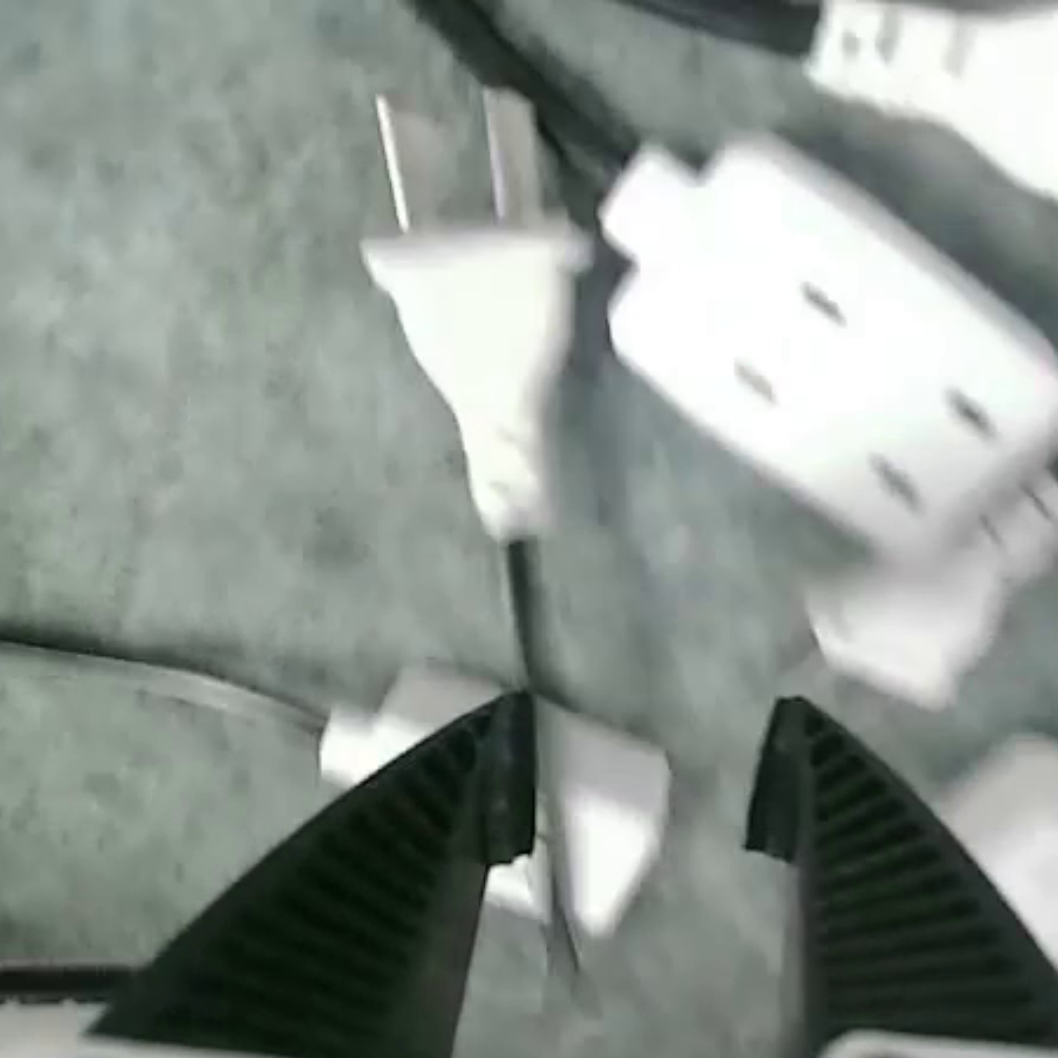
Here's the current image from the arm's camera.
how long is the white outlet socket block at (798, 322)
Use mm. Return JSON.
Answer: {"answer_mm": 64}
